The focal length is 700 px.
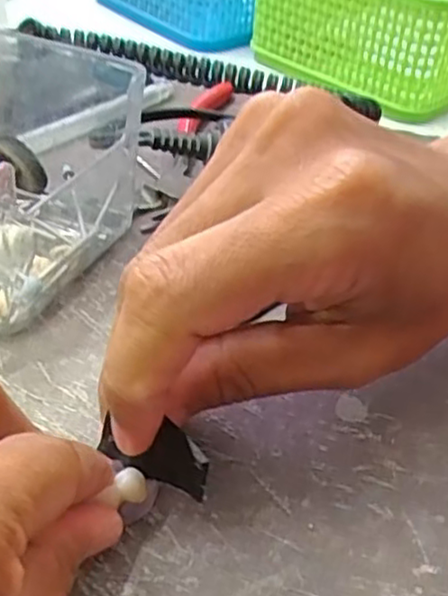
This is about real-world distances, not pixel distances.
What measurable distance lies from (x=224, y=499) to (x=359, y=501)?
0.038 meters

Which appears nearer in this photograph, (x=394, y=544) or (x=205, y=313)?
(x=205, y=313)

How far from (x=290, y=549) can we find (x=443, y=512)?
4.6 centimetres

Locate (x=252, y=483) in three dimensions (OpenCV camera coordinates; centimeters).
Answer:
(0.8, 5.2, 19.1)

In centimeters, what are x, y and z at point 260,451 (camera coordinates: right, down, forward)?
(1.1, 4.5, 20.1)

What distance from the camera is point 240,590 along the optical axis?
165 mm

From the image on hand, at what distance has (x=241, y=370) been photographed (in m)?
0.171

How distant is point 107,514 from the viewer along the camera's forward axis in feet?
0.534

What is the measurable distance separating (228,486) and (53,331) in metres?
0.086

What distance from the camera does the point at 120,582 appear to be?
0.165 metres

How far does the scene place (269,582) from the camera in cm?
16.7

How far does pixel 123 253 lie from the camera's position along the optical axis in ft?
0.912

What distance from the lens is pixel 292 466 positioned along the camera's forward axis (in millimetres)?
197

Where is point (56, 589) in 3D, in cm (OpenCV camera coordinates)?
(-3.5, 6.1, 14.2)

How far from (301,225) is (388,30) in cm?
27.4

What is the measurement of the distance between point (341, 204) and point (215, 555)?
0.304ft

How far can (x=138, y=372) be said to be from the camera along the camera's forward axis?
147 millimetres

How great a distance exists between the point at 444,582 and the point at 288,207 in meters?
0.103

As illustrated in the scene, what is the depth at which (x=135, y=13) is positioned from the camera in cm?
47.8
